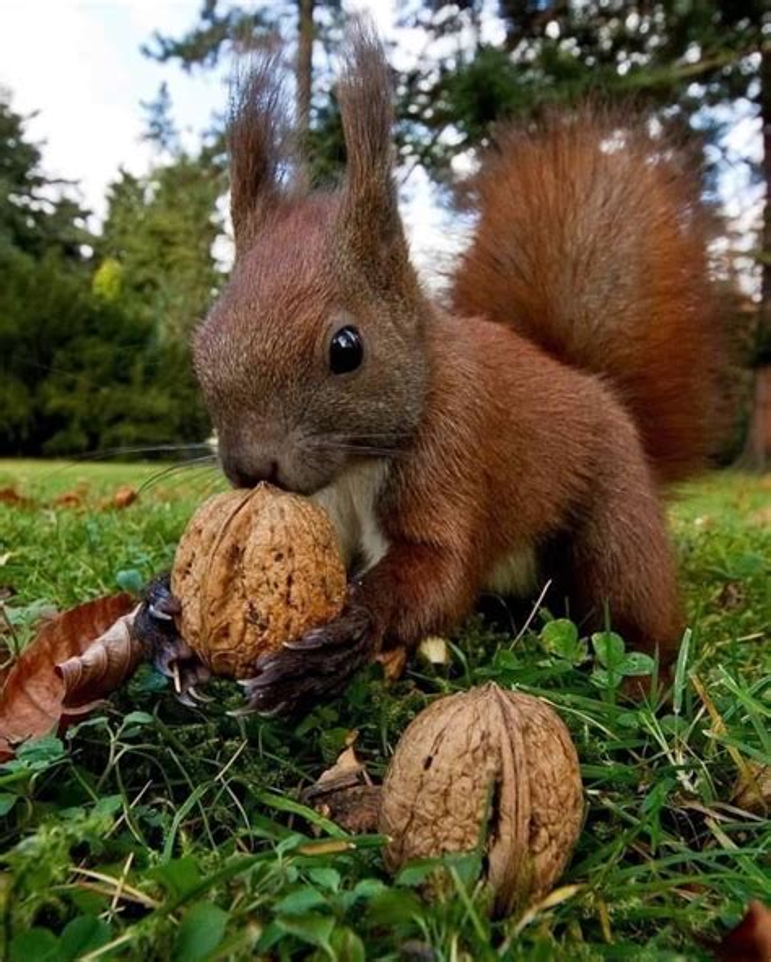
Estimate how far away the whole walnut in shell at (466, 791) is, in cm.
15.3
